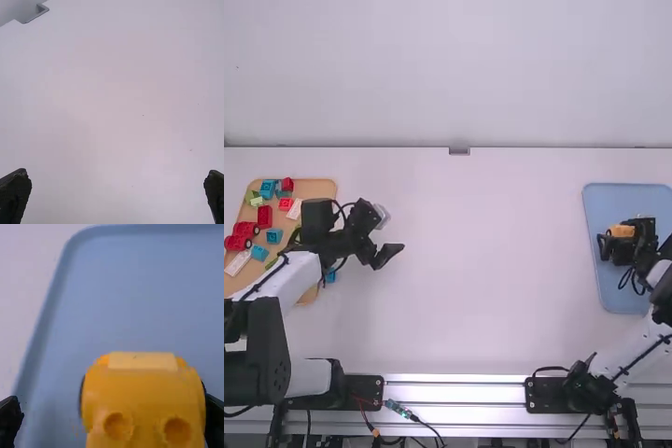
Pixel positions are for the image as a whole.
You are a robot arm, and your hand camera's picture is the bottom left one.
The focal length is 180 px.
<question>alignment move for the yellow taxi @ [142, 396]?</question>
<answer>0.5 inches right; 0.8 inches up.</answer>
